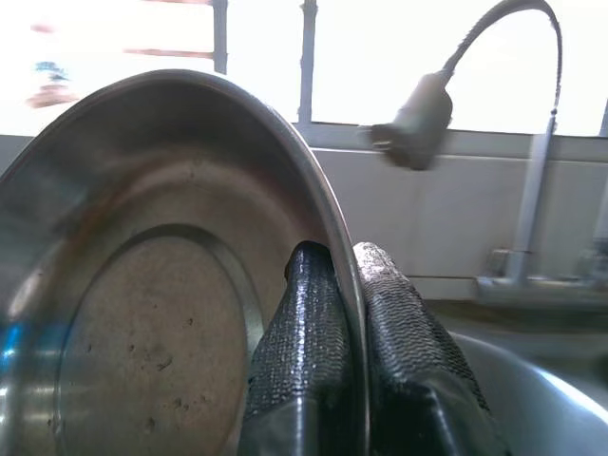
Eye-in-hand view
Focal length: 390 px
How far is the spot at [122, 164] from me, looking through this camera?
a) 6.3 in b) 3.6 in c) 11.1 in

a

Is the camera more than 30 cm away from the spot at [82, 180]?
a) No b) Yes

a

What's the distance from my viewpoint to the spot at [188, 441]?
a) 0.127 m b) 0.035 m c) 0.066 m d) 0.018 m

a

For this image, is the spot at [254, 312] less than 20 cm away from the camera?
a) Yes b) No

a

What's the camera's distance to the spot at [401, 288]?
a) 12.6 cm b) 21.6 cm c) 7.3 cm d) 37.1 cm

c

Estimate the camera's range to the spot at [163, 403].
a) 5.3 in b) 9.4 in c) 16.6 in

a

